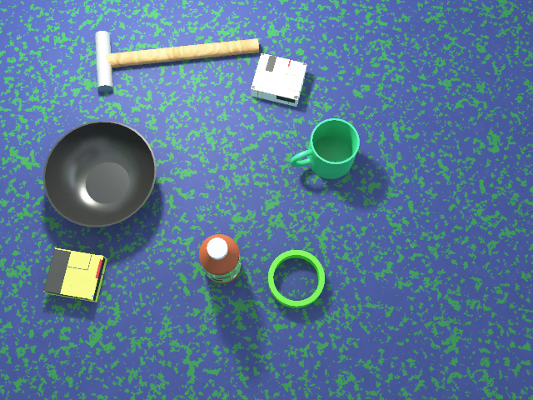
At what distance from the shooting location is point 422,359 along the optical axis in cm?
103.2

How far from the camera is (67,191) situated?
3.575 feet

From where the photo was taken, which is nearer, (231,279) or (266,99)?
(231,279)

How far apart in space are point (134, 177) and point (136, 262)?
0.149m

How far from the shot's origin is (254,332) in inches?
41.06

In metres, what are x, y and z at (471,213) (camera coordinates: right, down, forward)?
(0.354, 0.024, 1.103)

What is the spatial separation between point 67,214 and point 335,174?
452mm

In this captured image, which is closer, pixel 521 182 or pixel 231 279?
pixel 231 279

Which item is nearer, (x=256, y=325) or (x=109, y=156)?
(x=256, y=325)

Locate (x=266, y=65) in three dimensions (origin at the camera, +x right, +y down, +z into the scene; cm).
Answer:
(-0.1, -24.2, 114.8)

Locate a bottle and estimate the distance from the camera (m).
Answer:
[220,258], 0.945 m

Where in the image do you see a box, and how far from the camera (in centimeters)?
[75, 274], 103.8 centimeters

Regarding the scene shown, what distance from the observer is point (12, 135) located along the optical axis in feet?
3.735

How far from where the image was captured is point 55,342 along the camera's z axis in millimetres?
1036

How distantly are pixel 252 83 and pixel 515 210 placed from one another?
0.508m

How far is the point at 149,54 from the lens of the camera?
45.59 inches

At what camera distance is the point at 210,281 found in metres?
1.066

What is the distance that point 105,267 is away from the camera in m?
1.070

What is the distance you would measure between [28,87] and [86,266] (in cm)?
36.3
